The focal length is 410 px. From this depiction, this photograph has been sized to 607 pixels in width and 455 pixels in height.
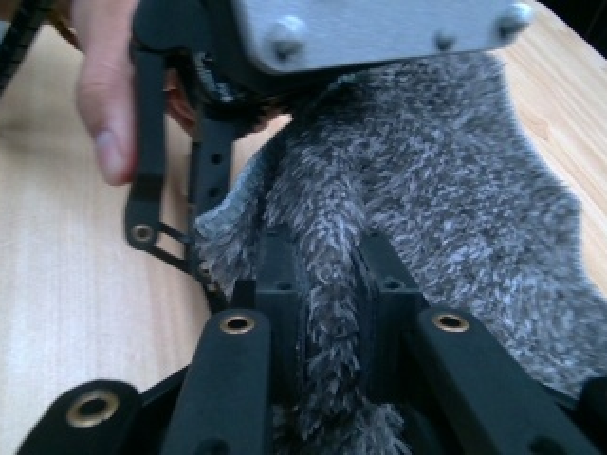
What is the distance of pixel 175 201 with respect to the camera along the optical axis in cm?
22.4

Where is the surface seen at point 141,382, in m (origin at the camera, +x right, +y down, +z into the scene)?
(-0.071, 0.068, 0.177)

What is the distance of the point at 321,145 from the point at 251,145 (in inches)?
6.30

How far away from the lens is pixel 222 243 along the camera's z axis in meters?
0.098

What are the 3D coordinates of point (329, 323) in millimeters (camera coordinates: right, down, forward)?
(5, 19, 83)

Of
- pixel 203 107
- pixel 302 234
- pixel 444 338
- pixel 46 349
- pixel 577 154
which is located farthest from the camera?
pixel 577 154

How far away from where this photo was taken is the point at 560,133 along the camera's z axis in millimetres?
368

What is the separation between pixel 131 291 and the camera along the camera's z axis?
199 millimetres

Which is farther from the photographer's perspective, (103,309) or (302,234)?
(103,309)

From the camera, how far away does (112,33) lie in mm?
119

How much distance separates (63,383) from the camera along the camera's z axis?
16.9cm

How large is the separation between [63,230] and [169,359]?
90 mm

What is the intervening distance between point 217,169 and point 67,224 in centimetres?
14.0

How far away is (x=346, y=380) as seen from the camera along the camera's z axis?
8.3 centimetres

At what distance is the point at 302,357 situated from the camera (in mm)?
79

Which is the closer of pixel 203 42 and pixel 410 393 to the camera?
pixel 410 393

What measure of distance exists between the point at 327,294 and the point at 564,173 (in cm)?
32.8
